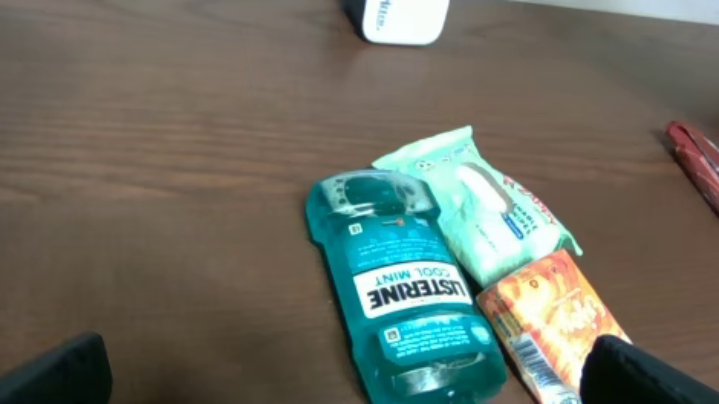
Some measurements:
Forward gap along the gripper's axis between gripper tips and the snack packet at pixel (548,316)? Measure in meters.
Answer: 0.116 meters
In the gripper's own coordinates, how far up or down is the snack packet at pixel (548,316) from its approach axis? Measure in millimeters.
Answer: down: 87 millimeters
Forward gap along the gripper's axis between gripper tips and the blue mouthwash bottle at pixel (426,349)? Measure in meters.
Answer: 0.089 meters
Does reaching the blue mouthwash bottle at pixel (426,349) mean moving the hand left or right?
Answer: right
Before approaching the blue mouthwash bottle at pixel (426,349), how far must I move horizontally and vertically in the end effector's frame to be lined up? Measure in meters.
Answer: right: 0.036 meters; down: 0.082 meters
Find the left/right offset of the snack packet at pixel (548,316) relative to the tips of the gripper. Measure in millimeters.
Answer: right: 99 millimeters
